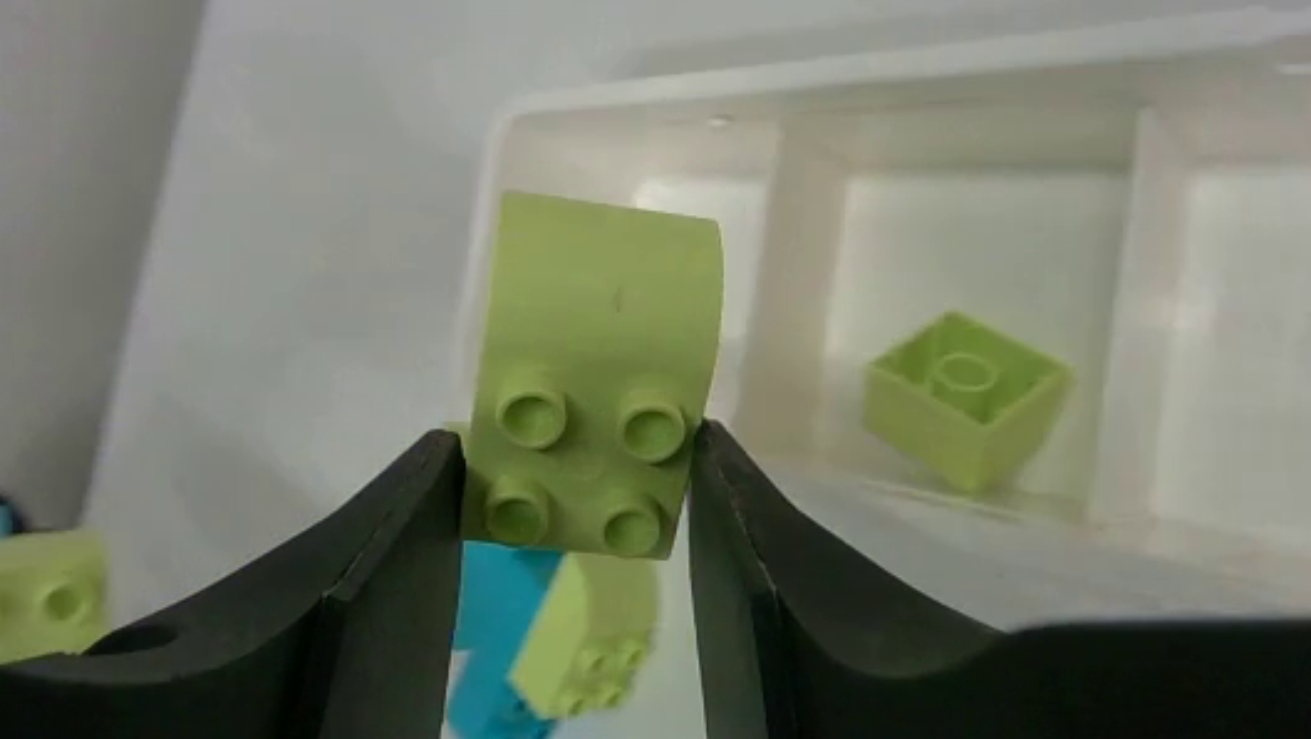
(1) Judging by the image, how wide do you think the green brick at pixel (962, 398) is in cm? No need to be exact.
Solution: 4 centimetres
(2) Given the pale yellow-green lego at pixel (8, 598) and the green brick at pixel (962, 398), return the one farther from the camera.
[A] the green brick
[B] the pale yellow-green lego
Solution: [A]
